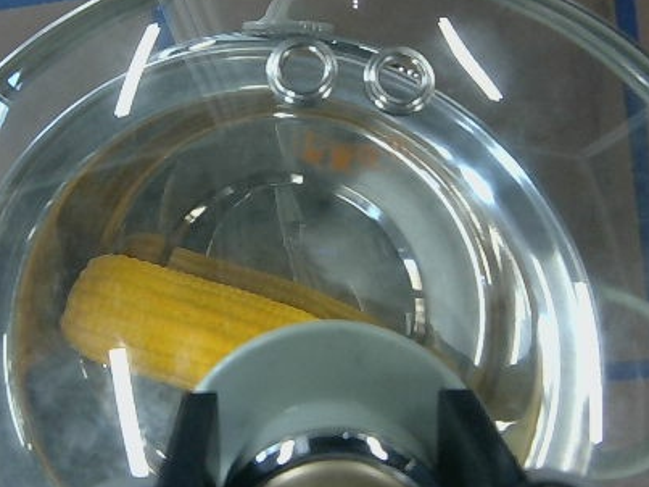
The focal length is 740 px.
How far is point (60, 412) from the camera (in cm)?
26.7
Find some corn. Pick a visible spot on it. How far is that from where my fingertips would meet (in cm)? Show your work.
Where the fingertips would meet: at (327, 431), depth ≈ 16.0 cm
Corn: at (179, 321), depth ≈ 27.3 cm
Ahead = object depth - fingertip depth = 27.3 - 16.0 = 11.3 cm
Right of the fingertips ≈ -4.7 cm
Down from the fingertips ≈ 0.2 cm
Total distance = sqrt(ahead^2 + right^2 + down^2) = sqrt(11.3^2 + (-4.7)^2 + 0.2^2) = 12.2 cm
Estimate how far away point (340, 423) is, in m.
0.147
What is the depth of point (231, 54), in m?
0.253
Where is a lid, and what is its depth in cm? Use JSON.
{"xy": [393, 139], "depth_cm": 27.5}
